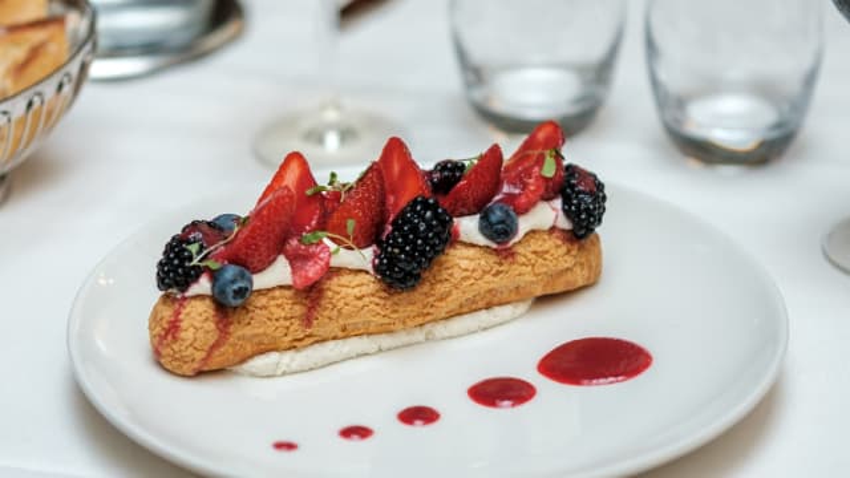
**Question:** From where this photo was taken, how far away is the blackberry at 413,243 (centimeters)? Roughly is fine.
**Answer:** 63 cm

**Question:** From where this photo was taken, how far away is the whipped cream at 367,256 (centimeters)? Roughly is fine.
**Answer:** 64 cm

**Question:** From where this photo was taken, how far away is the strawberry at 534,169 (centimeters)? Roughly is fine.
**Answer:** 66 cm

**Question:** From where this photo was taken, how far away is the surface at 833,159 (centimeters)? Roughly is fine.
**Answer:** 79 cm

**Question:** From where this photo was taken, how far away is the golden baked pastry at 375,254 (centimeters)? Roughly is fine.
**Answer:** 64 cm

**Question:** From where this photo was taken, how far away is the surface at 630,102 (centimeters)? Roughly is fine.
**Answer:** 85 cm

